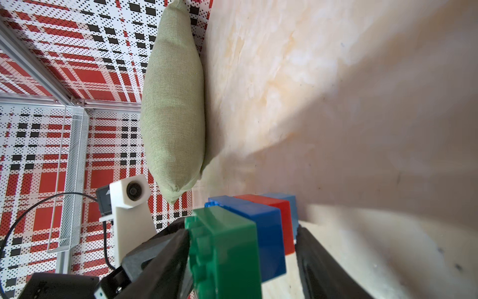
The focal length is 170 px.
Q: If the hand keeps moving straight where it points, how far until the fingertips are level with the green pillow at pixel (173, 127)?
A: About 24.1 centimetres.
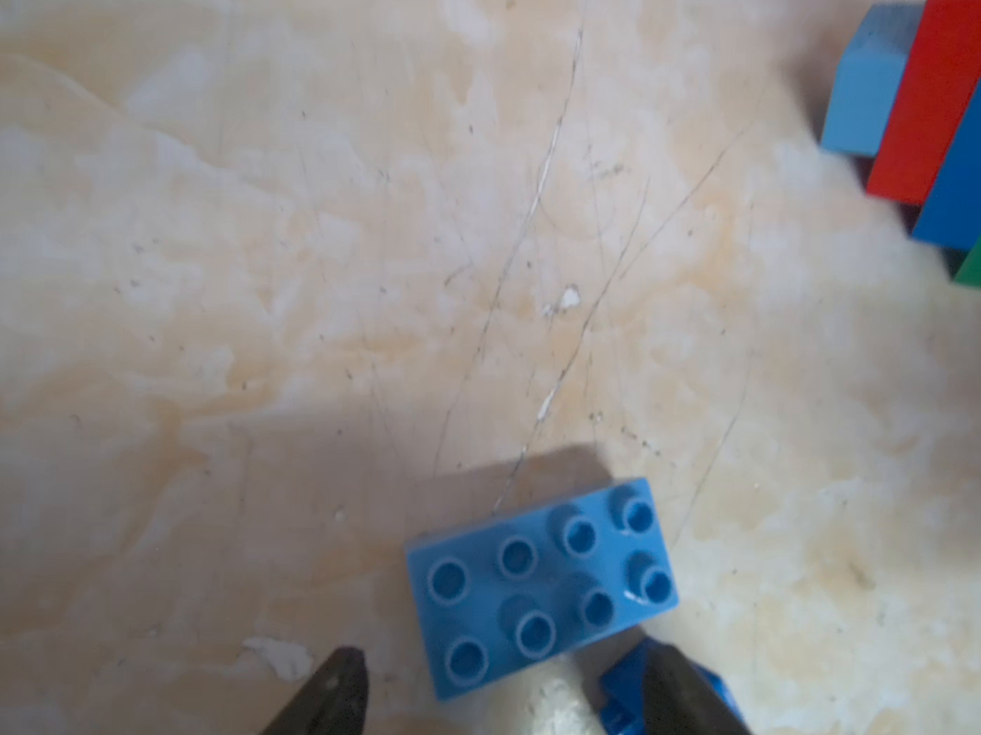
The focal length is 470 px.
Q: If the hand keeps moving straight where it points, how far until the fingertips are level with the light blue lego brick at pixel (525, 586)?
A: About 1.9 centimetres.
